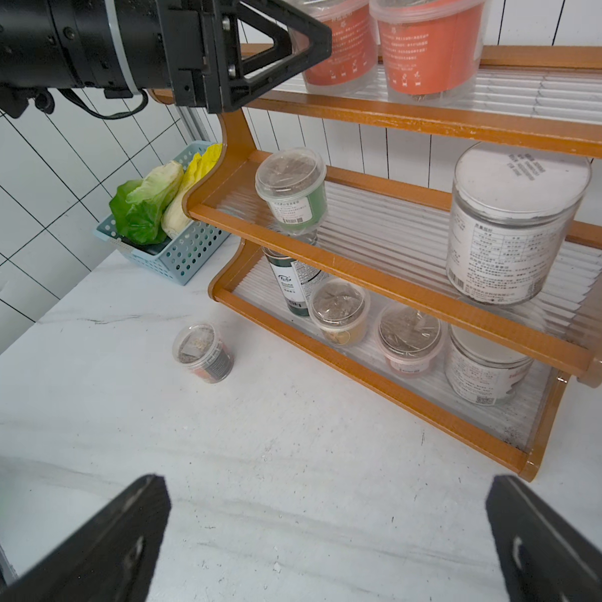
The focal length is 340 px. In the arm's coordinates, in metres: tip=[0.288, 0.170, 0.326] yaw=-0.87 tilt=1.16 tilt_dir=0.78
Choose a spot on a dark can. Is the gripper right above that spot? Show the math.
Dark can: at (291, 281)
Going straight down, the gripper lands at: (385, 570)
Offset right in the image ≈ -0.090 m
Offset up in the image ≈ 0.283 m
Image right, in the arm's axes = (cos(yaw), sin(yaw)) = (cos(-0.87), sin(-0.87)) = (0.645, -0.764)
Image up, in the arm's axes = (-sin(yaw), cos(yaw)) = (0.764, 0.645)
Move = offset right × image right + offset up × image up = -0.090 × (0.645, -0.764) + 0.283 × (0.764, 0.645) = (0.158, 0.251) m
New position = tip + move = (0.288, 0.170) + (0.158, 0.251) = (0.446, 0.421) m
Distance to move = √(0.158² + 0.251²) = 0.297 m
Lined up (within 0.02 m)? 0.297 ≥ 0.02, so no
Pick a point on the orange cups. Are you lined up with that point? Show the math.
Orange cups: at (427, 46)
Going straight down, the gripper lands at: (385, 570)
Offset right in the image ≈ 0.066 m
Offset up in the image ≈ 0.223 m
Image right, in the arm's axes = (cos(yaw), sin(yaw)) = (cos(-0.87), sin(-0.87)) = (0.645, -0.764)
Image up, in the arm's axes = (-sin(yaw), cos(yaw)) = (0.764, 0.645)
Move = offset right × image right + offset up × image up = 0.066 × (0.645, -0.764) + 0.223 × (0.764, 0.645) = (0.213, 0.093) m
New position = tip + move = (0.288, 0.170) + (0.213, 0.093) = (0.501, 0.263) m
Distance to move = √(0.213² + 0.093²) = 0.232 m
Lined up (within 0.02 m)? 0.232 ≥ 0.02, so no
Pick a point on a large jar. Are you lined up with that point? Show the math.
Large jar: at (510, 224)
Going straight down, the gripper lands at: (385, 570)
Offset right in the image ≈ 0.112 m
Offset up in the image ≈ 0.159 m
Image right, in the arm's axes = (cos(yaw), sin(yaw)) = (cos(-0.87), sin(-0.87)) = (0.645, -0.764)
Image up, in the arm's axes = (-sin(yaw), cos(yaw)) = (0.764, 0.645)
Move = offset right × image right + offset up × image up = 0.112 × (0.645, -0.764) + 0.159 × (0.764, 0.645) = (0.194, 0.017) m
New position = tip + move = (0.288, 0.170) + (0.194, 0.017) = (0.482, 0.187) m
Distance to move = √(0.194² + 0.017²) = 0.195 m
Lined up (within 0.02 m)? 0.195 ≥ 0.02, so no
